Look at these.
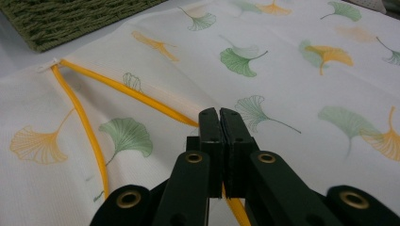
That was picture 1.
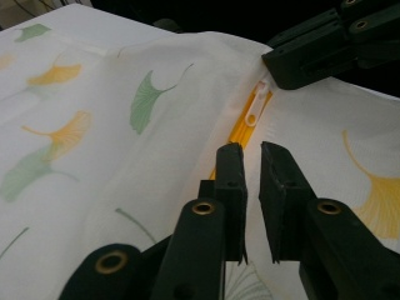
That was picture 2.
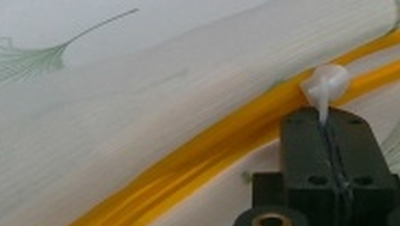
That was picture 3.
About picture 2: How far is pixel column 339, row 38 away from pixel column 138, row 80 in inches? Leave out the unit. 8.1
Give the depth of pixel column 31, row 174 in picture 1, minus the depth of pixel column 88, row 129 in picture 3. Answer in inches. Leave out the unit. 2.4
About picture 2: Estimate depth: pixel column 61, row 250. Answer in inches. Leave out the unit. 6.6
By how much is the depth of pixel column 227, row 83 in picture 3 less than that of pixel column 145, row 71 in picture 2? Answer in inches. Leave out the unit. 7.4
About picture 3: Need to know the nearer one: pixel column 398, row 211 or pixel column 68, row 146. pixel column 398, row 211
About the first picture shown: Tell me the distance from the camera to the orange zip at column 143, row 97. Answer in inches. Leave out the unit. 7.8
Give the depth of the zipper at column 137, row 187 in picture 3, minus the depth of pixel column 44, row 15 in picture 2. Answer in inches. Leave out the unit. -11.7
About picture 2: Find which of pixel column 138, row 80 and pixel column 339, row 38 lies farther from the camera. pixel column 138, row 80
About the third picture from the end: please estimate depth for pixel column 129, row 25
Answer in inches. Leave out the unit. 10.8
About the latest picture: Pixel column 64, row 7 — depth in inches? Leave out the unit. 7.9
